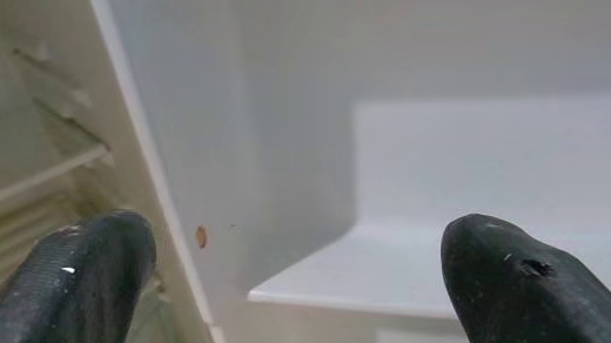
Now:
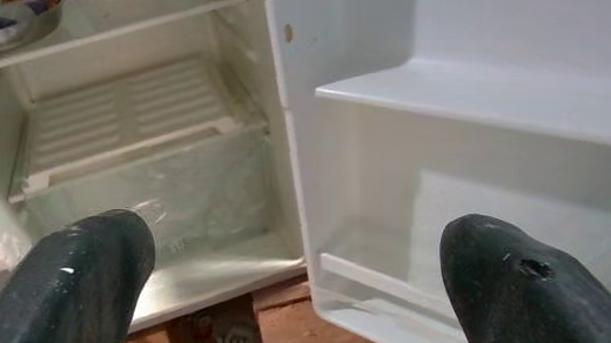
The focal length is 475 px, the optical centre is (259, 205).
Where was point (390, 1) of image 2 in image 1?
[320, 164]
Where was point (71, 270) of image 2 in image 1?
on the gripper
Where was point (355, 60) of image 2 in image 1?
[285, 236]
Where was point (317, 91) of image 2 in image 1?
[251, 294]
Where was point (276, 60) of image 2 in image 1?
[188, 272]
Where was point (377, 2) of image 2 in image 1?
[303, 166]
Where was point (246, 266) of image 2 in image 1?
out of view
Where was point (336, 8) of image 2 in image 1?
[250, 179]
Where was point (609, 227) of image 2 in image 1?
out of view
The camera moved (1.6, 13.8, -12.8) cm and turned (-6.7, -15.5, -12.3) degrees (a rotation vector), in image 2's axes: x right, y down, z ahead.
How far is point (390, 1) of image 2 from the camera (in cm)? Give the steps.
Match in image 1: (320, 164)
Lens distortion: small
With the camera's turn undone = (320, 164) rotated by (6.7, 15.5, 12.3) degrees = (475, 132)
Shift in y = 132 - 1 = 131 px
Pixels from centre = 132 - 205 = -73 px
Depth = (focal length * move down - pixels from centre * move ahead) / shift = (475 * 13.8 - (-73) * (-12.8)) / 131 = (6555 - 934.4) / 131 = 5620.6 / 131 = 42.9 cm
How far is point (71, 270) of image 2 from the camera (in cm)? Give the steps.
Match in image 1: it moves with the camera, so can't triangulate
Depth by eye: about 6.8 cm
